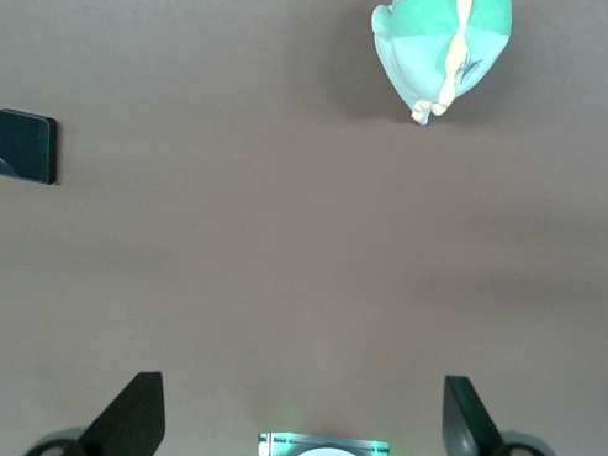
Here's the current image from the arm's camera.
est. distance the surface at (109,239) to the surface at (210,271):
0.142 meters
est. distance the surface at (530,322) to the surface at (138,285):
0.537 meters
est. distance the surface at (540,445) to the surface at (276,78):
0.635 meters
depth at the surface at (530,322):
0.625 meters
